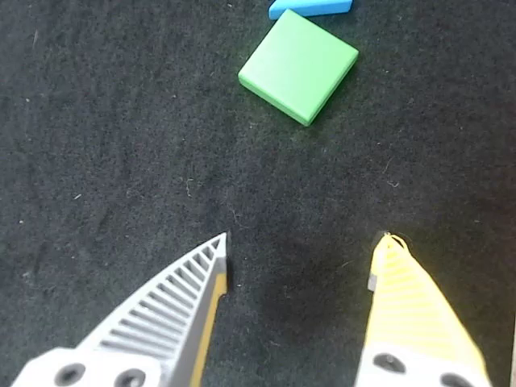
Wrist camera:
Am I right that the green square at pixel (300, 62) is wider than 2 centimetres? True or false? True
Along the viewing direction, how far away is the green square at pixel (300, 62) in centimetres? I'd estimate 14.9 centimetres.
